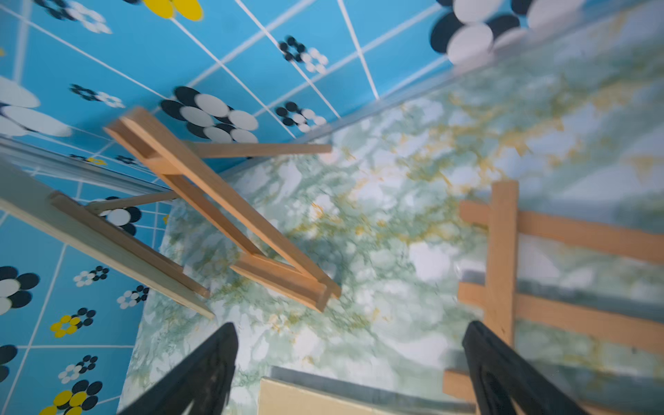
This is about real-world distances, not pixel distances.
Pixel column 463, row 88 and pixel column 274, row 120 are 329 millimetres apart.
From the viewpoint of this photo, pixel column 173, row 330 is 498 millimetres away.
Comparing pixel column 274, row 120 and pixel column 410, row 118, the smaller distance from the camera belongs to pixel column 410, row 118.
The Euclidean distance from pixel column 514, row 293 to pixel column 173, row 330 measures 622 millimetres.
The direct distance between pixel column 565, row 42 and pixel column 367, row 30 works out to 227 millimetres.
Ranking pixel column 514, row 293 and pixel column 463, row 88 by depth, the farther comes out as pixel column 463, row 88.
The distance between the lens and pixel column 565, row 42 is 261 millimetres.
